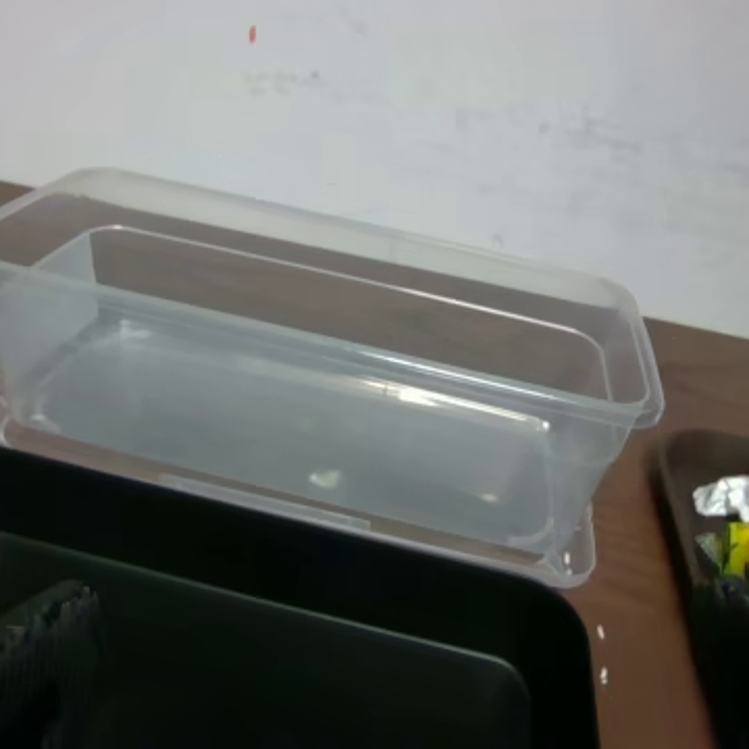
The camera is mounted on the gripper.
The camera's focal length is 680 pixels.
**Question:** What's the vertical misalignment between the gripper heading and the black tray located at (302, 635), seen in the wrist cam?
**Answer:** Go 14.5 cm down.

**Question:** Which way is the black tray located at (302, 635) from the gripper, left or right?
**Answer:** Left, no doubt.

